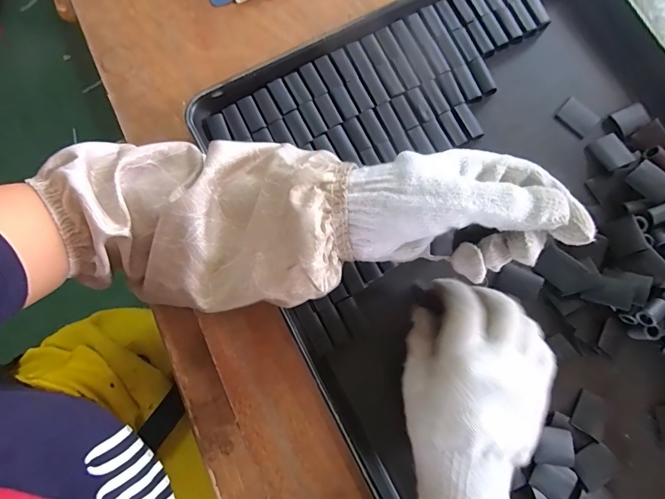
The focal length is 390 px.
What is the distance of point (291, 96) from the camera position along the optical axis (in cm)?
33.8

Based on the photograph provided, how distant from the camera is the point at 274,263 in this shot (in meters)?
0.234

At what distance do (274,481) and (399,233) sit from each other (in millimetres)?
218

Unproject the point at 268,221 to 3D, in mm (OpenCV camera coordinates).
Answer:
(-39, -17, 237)

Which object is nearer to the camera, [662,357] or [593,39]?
[662,357]

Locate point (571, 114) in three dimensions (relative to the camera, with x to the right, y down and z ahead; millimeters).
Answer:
(214, -121, 350)

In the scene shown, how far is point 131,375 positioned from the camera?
1.349 feet

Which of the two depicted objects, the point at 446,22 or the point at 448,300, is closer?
the point at 448,300

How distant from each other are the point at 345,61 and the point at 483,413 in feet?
0.969

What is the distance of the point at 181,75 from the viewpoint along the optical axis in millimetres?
356

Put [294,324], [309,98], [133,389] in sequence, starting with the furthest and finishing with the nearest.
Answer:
[133,389]
[309,98]
[294,324]

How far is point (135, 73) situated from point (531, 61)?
1.186 ft

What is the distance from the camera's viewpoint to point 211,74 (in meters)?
0.359

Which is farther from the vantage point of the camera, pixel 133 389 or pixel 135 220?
pixel 133 389

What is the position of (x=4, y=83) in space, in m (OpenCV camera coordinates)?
(-1.064, -0.538, 1.268)

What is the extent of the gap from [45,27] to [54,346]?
4.073ft

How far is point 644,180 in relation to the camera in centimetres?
32.4

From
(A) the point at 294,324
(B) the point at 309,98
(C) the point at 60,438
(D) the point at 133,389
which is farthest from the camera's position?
(D) the point at 133,389

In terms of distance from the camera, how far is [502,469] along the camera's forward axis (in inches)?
9.35

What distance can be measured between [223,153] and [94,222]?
0.308ft

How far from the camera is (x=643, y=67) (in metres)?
0.401

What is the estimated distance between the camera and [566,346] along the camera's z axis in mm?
313

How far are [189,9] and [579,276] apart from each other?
0.413 meters
